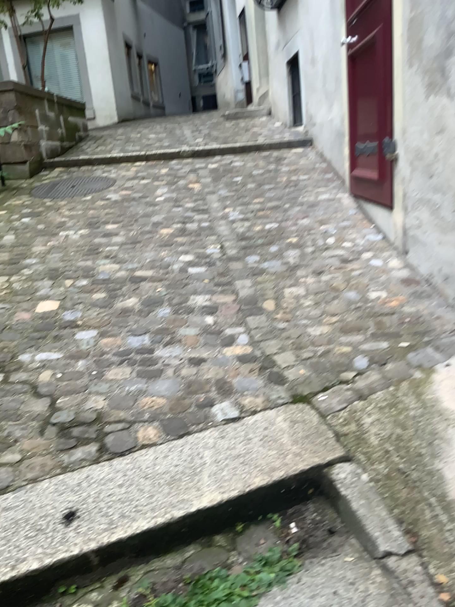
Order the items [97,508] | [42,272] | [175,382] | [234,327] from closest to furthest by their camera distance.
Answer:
[97,508] < [175,382] < [234,327] < [42,272]

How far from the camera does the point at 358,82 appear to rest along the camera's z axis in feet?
9.53

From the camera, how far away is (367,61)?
270 cm

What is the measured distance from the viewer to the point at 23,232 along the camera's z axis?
3.48 metres

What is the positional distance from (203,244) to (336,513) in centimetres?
205

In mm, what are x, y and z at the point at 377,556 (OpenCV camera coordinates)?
(363, 611, 1229)

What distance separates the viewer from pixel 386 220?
8.53 feet

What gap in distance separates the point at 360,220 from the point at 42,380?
2165 mm

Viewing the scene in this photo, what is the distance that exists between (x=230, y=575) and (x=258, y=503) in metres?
0.22

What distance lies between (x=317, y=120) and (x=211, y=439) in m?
3.49

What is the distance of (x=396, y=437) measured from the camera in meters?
1.56

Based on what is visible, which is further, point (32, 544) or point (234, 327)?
point (234, 327)

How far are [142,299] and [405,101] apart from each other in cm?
152

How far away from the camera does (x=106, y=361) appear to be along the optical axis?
2053 millimetres

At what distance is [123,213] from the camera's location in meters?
3.80

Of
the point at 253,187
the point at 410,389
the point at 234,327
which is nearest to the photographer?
the point at 410,389

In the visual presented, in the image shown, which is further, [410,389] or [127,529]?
[410,389]

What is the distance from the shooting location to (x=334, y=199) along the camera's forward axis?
3.70 m

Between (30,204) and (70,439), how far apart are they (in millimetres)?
3087

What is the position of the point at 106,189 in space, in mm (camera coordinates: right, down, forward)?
(-1082, -1016, 4494)

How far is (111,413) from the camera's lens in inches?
68.3

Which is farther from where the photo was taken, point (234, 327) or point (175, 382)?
point (234, 327)

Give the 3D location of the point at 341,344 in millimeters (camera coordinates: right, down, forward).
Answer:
(460, 165, 2036)
